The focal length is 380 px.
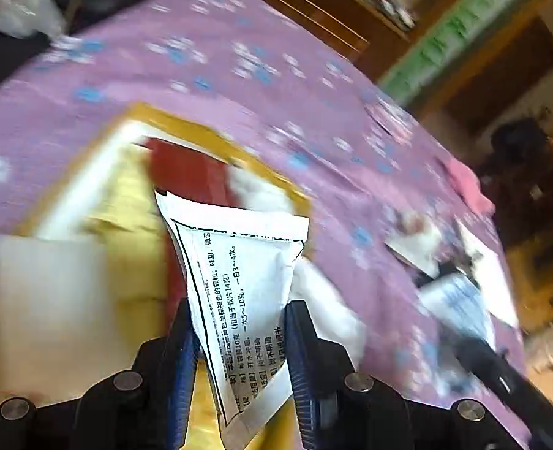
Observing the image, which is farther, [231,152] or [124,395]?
[231,152]

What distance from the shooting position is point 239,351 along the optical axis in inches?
4.48

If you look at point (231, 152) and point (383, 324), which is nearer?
point (231, 152)

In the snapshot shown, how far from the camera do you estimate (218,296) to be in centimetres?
11.4

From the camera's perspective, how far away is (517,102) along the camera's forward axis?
3809 millimetres

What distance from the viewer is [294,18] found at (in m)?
1.156

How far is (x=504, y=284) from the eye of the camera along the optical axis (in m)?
0.686

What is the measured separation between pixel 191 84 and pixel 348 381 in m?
0.387

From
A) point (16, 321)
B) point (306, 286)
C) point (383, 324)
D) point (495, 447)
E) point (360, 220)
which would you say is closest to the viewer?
point (495, 447)

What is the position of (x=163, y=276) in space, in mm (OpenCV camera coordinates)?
(-64, 29, 208)

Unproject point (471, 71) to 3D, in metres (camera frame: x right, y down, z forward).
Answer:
(0.767, -0.582, 1.239)

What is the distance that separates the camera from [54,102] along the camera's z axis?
0.272 meters

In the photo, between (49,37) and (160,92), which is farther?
(49,37)

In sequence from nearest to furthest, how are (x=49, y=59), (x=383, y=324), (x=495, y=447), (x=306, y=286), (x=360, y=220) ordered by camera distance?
(x=495, y=447) < (x=306, y=286) < (x=49, y=59) < (x=383, y=324) < (x=360, y=220)

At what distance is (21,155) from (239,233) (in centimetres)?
21.1

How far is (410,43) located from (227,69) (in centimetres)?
103.1

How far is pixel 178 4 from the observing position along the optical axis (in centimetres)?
49.2

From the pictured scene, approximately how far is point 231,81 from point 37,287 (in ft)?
1.261

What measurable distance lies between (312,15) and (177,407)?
1319 mm

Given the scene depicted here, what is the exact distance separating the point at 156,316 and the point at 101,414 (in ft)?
0.438

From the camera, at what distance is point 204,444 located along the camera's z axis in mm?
170

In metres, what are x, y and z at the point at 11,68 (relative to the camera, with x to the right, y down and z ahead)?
(-0.568, -0.344, 0.626)

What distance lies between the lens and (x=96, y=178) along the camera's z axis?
0.268m
